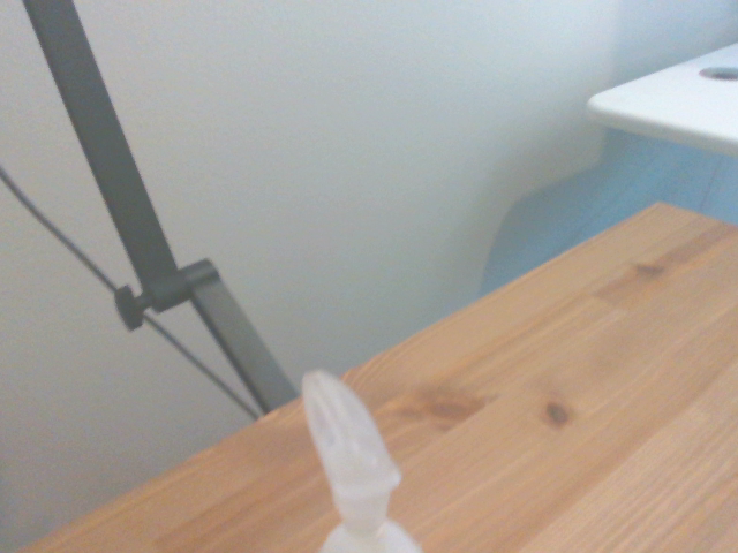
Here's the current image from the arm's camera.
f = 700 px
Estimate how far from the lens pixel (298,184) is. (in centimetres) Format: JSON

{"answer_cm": 81.8}

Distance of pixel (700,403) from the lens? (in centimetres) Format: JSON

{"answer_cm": 44.5}

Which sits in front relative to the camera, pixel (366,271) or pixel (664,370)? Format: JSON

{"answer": "pixel (664,370)"}

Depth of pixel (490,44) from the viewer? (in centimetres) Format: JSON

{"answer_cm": 89.4}

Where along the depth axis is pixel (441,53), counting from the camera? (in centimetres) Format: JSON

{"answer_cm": 85.4}

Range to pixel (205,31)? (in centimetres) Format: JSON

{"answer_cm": 67.6}

